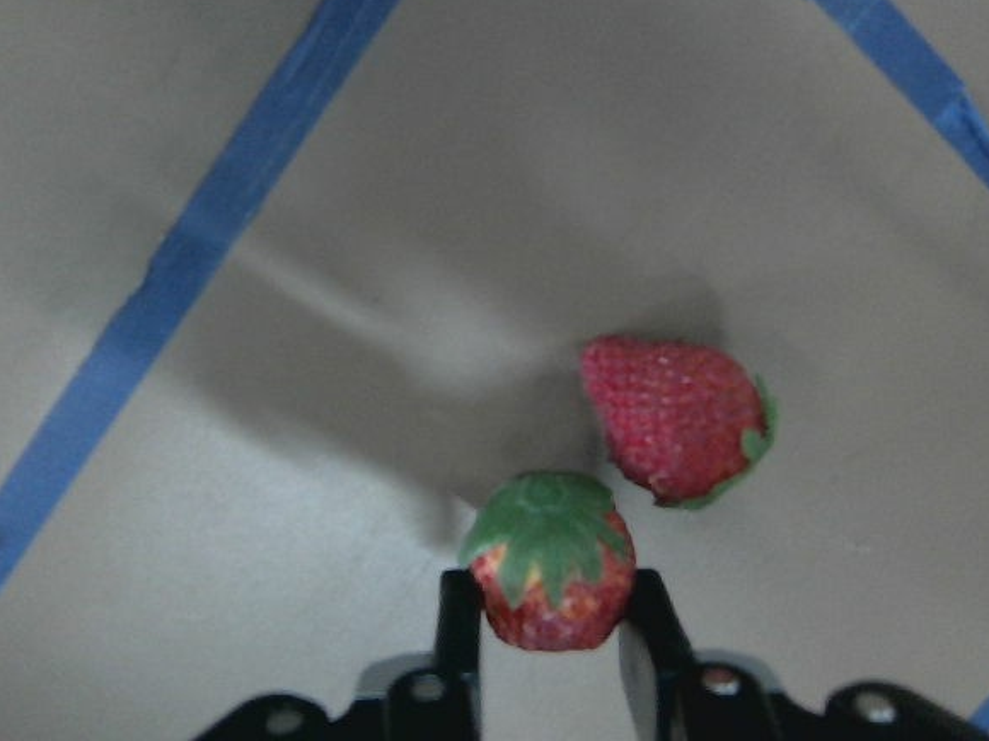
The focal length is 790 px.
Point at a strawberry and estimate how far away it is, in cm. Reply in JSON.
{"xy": [549, 554], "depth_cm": 13.8}
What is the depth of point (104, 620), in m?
0.158
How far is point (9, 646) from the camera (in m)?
0.156
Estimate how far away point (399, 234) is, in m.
0.145
